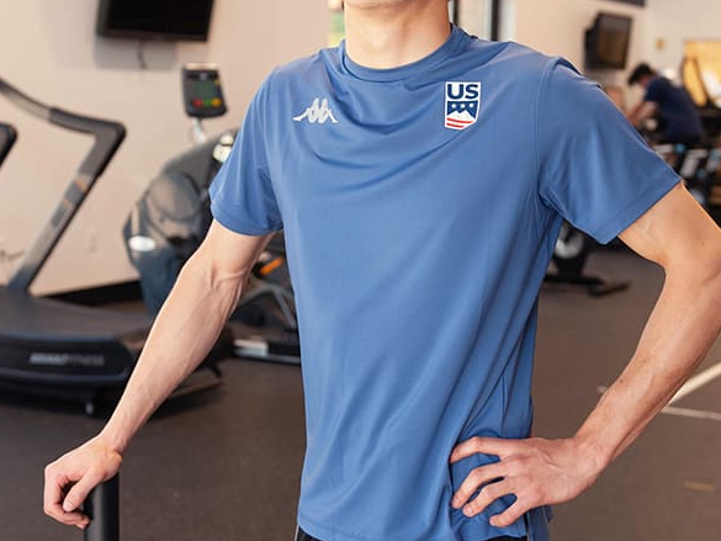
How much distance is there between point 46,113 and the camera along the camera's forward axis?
18.0ft

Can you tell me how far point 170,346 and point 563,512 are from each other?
264 centimetres

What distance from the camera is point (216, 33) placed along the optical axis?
8517mm

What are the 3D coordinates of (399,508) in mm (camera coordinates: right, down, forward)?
(46, 275, 1521)

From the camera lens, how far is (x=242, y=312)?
23.1 feet

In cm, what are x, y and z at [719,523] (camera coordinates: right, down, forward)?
(111, 78, 406)

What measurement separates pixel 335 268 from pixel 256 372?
455 cm

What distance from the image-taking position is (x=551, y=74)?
1.48 m

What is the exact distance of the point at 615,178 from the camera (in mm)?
1454

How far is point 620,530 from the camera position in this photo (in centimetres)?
395

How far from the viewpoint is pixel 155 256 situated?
609 cm

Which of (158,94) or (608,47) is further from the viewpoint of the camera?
(608,47)

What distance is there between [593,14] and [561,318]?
7121 millimetres

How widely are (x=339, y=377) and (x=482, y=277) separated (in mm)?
215

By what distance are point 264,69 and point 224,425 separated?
173 inches

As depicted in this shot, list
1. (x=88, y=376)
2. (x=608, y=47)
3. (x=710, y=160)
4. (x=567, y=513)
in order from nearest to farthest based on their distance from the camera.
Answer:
(x=567, y=513) → (x=88, y=376) → (x=710, y=160) → (x=608, y=47)

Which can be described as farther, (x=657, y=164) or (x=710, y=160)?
(x=710, y=160)

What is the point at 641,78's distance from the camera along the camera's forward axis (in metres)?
11.4

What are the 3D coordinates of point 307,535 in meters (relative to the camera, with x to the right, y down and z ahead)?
(-0.07, 0.33, 1.63)

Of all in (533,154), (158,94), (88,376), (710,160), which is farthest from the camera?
(710,160)

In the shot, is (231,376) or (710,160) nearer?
(231,376)

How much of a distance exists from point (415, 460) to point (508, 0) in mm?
11244

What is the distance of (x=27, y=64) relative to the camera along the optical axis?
7.22 meters
